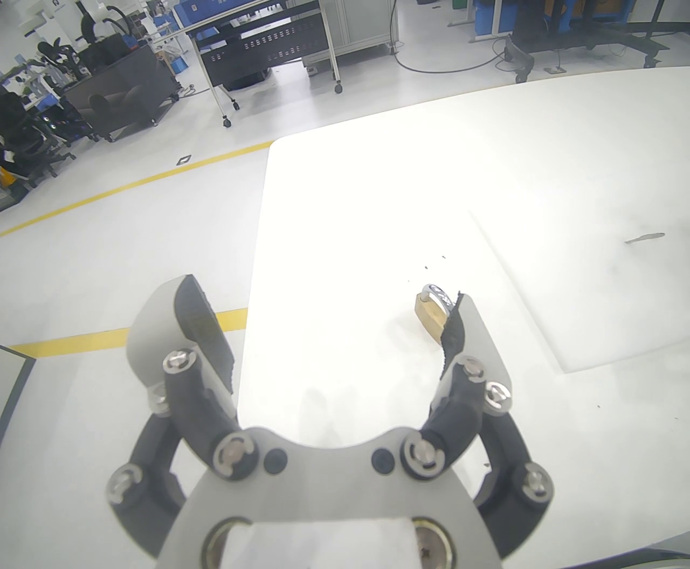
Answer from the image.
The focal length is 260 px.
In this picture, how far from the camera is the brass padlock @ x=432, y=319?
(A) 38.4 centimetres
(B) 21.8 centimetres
B

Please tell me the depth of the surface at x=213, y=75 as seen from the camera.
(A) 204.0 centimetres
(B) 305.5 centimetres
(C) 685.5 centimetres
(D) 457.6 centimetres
A

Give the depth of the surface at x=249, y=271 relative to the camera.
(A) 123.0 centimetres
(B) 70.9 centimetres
A

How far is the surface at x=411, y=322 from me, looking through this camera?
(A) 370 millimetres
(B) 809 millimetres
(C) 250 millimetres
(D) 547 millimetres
C

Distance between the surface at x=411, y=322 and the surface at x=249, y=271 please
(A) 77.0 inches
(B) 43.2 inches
B

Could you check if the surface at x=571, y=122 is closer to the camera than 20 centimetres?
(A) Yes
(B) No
B

